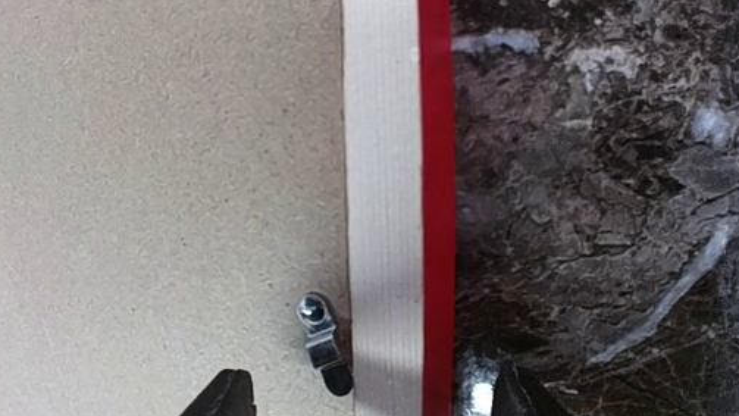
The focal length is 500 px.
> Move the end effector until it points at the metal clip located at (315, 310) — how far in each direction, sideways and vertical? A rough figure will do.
14 mm to the left, 2 mm up
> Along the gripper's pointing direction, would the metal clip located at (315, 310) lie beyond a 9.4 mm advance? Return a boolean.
true
